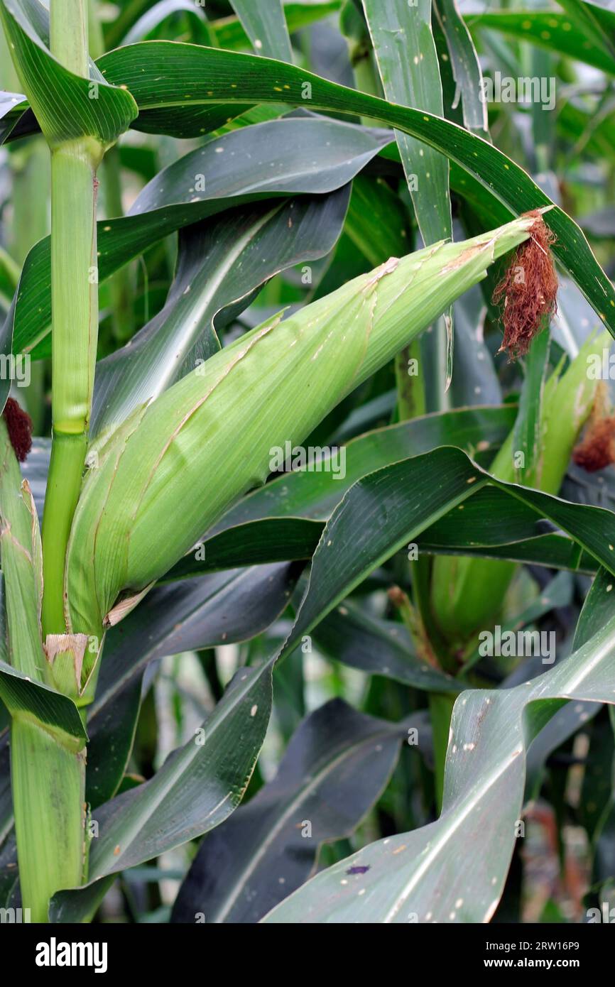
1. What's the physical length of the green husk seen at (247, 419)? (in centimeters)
24.1 centimetres
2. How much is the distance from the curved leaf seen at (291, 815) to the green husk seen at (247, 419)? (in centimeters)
30.3 centimetres
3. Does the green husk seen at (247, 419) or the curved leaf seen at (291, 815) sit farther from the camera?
the curved leaf
